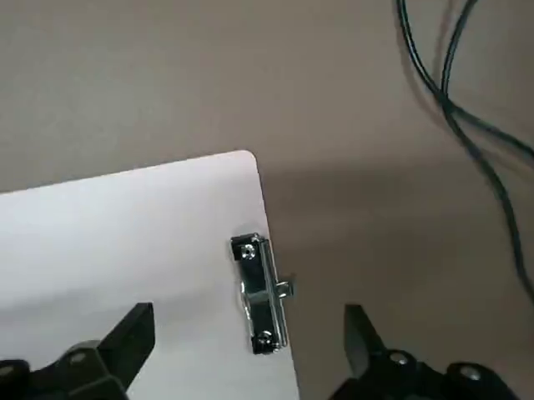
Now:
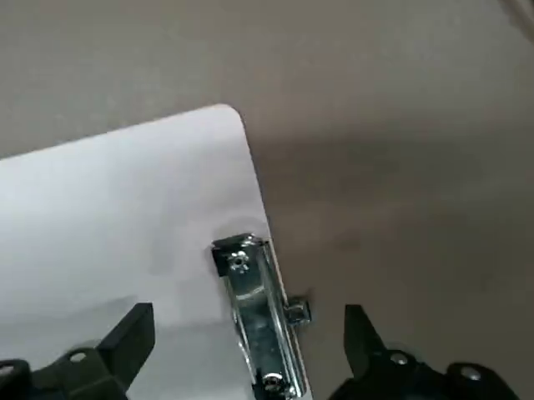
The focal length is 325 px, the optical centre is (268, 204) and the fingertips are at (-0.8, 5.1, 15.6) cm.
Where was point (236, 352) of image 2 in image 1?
[240, 315]
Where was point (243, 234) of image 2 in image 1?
[252, 233]
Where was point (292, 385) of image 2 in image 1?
[278, 340]
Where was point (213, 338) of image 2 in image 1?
[223, 303]
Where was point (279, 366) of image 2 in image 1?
[270, 326]
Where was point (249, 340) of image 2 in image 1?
[250, 306]
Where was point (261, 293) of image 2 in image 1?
[261, 274]
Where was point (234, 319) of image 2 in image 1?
[241, 290]
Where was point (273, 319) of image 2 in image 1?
[268, 292]
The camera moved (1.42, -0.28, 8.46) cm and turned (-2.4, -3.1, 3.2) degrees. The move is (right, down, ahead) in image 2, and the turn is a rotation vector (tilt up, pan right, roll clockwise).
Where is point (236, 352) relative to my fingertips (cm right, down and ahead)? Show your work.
Match in image 1: (240, 315)
Lens distortion: small
Corrected for the turn = (240, 315) rotated by (2.4, 3.1, -3.2) degrees = (264, 301)
Disparity in y = 301 - 352 = -51 px
Pixels from centre = 301 - 204 = 97 px
Depth = (focal length * move down - pixels from centre * move ahead) / disparity = (325 * (-0.28) - 97 * 8.46) / (-51) = (-91 - 820.62) / (-51) = -911.62 / (-51) = 17.9 cm
Right of the camera = (x - centre x) * depth / focal length = (236 - 268) * 17.9 / 325 = -1.8 cm
Down from the camera = (y - centre y) * depth / focal length = (352 - 204) * 17.9 / 325 = 8.2 cm
From the fingertips = (right, down, depth) - fingertips = (-1.8, 8.2, 17.9) - (-0.8, 5.1, 15.6) = (-1.0, 3.1, 2.3) cm
Between the fingers? no
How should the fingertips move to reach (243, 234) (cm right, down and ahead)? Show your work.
Match in image 1: (252, 233)
Lens distortion: small
Corrected for the turn = (252, 233) rotated by (2.4, 3.1, -3.2) degrees = (271, 220)
Disparity in x = 271 - 243 = 28 px
Pixels from centre = 271 - 268 = 3 px
Depth = (focal length * move right - pixels from centre * move ahead) / disparity = (325 * 1.42 - 3 * 8.46) / 28 = (461.5 - 25.38) / 28 = 436.12 / 28 = 15.6 cm
Right of the camera = (x - centre x) * depth / focal length = (243 - 268) * 15.6 / 325 = -1.2 cm
Down from the camera = (y - centre y) * depth / focal length = (234 - 204) * 15.6 / 325 = 1.4 cm
From the fingertips = (right, down, depth) - fingertips = (-1.2, 1.4, 15.6) - (-0.8, 5.1, 15.6) = (-0.4, -3.7, 0.0) cm
Between the fingers? no
